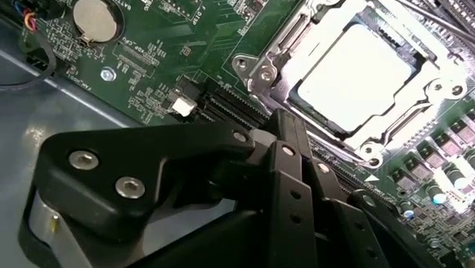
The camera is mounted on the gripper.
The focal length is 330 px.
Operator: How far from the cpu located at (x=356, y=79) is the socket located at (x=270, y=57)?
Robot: 0.043 m
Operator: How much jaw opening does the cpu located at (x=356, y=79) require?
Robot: 0.044 m
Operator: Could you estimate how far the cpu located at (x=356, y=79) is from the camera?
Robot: 0.156 m
